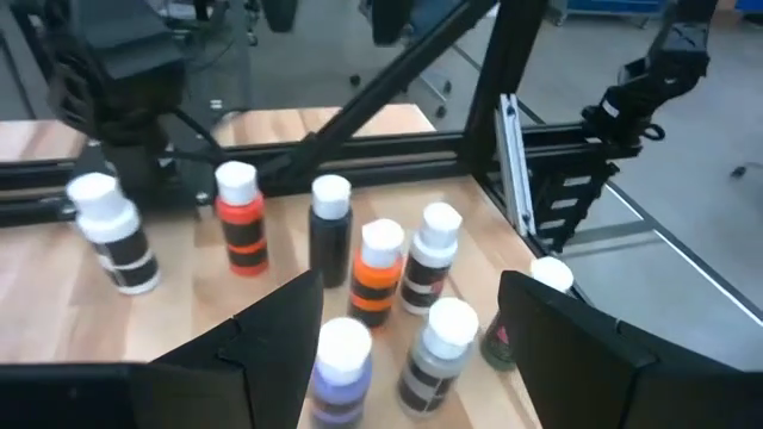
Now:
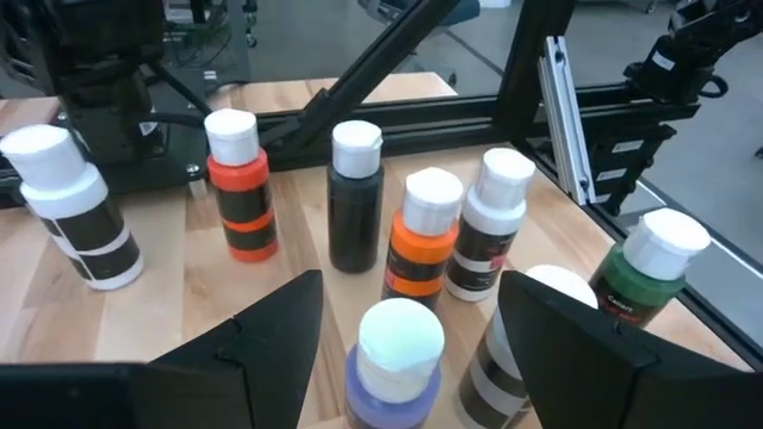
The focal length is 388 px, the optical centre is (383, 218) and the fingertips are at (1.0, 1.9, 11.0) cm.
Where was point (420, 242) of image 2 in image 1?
[372, 273]
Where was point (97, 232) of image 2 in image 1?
[129, 252]
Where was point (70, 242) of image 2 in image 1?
[109, 259]
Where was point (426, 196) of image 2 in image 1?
[375, 243]
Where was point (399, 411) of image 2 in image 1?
[343, 391]
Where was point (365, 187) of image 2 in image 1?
[337, 226]
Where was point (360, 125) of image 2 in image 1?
[334, 179]
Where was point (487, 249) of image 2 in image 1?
[428, 277]
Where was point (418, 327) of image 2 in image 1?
[355, 339]
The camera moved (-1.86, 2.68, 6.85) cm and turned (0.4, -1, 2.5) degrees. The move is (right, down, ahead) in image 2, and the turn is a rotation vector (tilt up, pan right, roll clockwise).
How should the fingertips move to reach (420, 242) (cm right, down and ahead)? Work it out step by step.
In image 1: (372, 273)
Lens distortion: small
Without the rotation = (372, 273) rotated by (-0.4, 1, -2.5) degrees = (381, 276)
Disparity in x = 381 − 420 = -39 px
Pixels from centre = 381 − 383 = -2 px
Depth = (focal length × move right − pixels from centre × move ahead) / disparity = (388 × (-1.86) − (-2) × 6.85) / (-39) = (-721.68 − (-13.7)) / (-39) = -707.98 / (-39) = 18.2 cm
Right of the camera = (x − centre x) × depth / focal length = (420 − 383) × 18.2 / 388 = 1.7 cm
Down from the camera = (y − centre y) × depth / focal length = (242 − 218) × 18.2 / 388 = 1.1 cm
Offset = (right, down, depth) − fingertips = (1.7, 1.1, 18.2) − (1.0, 1.9, 11.0) = (0.7, -0.8, 7.2) cm
Between the fingers? no
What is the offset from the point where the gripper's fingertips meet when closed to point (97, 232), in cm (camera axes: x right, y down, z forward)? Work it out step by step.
In image 1: (129, 252)
Lens distortion: small
Without the rotation = (129, 252) rotated by (-0.4, 1, -2.5) degrees = (140, 265)
Disparity in x = 140 − 97 = 43 px
Pixels from centre = 140 − 383 = -243 px
Depth = (focal length × move right − pixels from centre × move ahead) / disparity = (388 × (-1.86) − (-243) × 6.85) / 43 = (-721.68 − (-1664.55)) / 43 = 942.87 / 43 = 21.9 cm
Right of the camera ≈ -16.5 cm
Down from the camera ≈ 0.8 cm
Offset = (right, down, depth) − fingertips = (-16.5, 0.8, 21.9) − (1.0, 1.9, 11.0) = (-17.5, -1.1, 10.9) cm
Between the fingers? no
